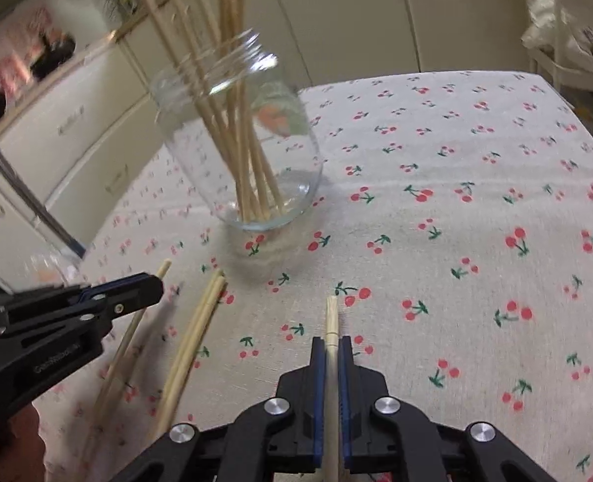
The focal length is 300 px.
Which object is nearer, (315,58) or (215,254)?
(215,254)

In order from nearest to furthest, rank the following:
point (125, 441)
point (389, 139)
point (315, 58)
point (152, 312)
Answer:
point (125, 441) → point (152, 312) → point (389, 139) → point (315, 58)

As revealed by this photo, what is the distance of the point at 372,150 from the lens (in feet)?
0.72

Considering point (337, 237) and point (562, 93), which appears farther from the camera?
point (562, 93)

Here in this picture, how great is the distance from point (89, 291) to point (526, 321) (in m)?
0.23

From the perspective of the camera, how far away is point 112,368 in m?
0.17

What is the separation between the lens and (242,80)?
0.13 metres

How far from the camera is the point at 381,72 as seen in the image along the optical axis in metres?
0.84

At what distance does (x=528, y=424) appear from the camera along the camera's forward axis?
0.243 ft

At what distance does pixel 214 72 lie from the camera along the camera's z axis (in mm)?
126

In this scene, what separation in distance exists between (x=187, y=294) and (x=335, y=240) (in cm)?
10.4

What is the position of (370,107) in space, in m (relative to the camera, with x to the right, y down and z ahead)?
(0.067, -0.129, 0.265)

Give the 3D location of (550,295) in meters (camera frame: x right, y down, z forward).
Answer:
(0.117, 0.022, 0.103)

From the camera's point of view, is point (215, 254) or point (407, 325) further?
point (215, 254)

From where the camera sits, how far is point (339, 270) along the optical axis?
0.16m

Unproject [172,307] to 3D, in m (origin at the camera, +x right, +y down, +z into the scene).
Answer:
(-0.086, 0.043, 0.192)

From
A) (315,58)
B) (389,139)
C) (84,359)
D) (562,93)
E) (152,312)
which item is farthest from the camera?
(315,58)

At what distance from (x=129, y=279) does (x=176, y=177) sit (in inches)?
7.13

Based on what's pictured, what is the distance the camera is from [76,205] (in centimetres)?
95.0

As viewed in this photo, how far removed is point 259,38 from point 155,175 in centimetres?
80.7

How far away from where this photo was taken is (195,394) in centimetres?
14.2

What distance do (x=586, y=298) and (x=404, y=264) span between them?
9.8 cm

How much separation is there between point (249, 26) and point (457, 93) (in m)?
0.91
